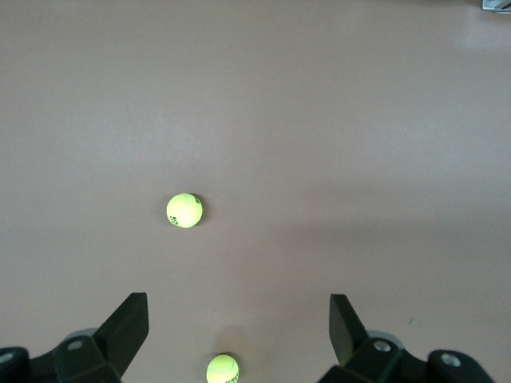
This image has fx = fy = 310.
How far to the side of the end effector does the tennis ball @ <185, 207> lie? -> left 129 mm
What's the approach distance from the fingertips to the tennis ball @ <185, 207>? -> 430 mm
